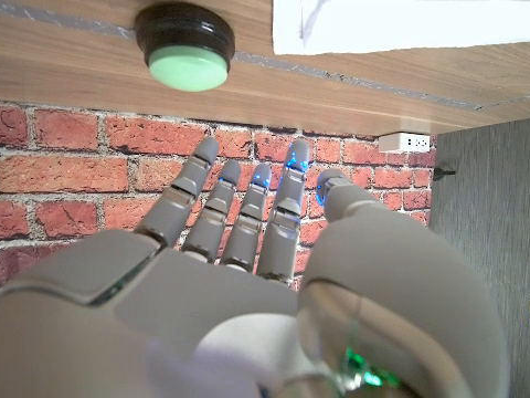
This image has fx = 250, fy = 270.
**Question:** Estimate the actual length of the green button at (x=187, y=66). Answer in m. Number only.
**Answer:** 0.067

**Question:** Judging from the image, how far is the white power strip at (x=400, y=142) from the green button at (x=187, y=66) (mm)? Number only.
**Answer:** 658

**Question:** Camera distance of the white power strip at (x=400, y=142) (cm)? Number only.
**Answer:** 68.1

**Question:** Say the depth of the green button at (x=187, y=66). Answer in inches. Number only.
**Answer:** 8.4

